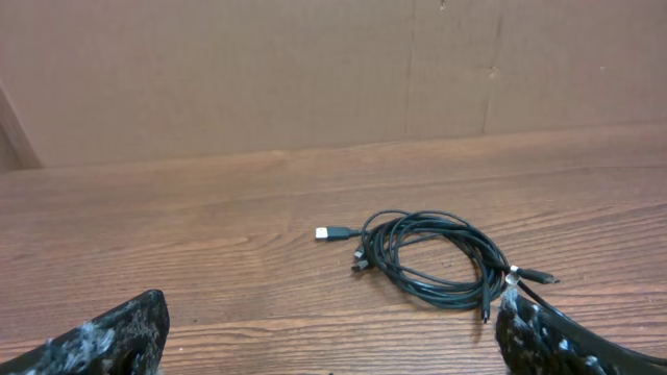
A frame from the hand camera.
Of the brown cardboard wall at column 312, row 72 and the coil at column 433, row 258, the lower depth value goes to the coil.
In camera coordinates, pixel column 380, row 190 has a depth of 0.472 m.
The depth gap between pixel column 650, row 260 and the farther pixel column 50, row 202 is 0.161 m.
The scene depth at pixel column 591, row 21 is 0.547 m.
